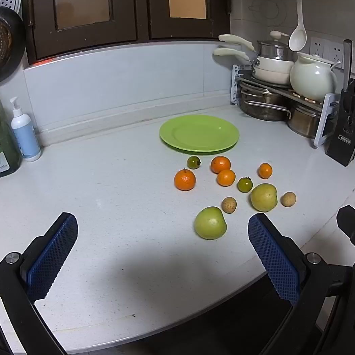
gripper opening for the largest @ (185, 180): 4 centimeters
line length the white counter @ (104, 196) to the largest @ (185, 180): 16 centimeters
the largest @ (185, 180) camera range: 38 centimeters
